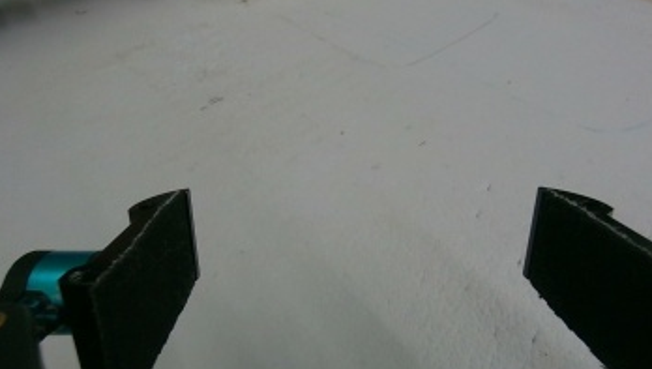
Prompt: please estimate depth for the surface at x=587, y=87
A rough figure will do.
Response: Somewhere near 257 mm.

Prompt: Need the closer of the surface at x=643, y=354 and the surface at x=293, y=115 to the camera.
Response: The surface at x=643, y=354, it seems.

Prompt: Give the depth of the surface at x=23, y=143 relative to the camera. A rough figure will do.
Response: It's roughly 222 mm from the lens.

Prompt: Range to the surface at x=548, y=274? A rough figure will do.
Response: It's 94 mm away.

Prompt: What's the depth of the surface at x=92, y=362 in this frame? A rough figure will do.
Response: 63 mm from the camera.

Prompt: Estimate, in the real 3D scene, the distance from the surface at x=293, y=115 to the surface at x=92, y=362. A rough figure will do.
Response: The distance is about 187 mm.

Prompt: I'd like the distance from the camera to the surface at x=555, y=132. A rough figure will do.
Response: The camera is 226 mm from the surface at x=555, y=132.

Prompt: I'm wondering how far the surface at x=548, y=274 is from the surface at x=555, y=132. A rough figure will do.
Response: Looks like 160 mm.

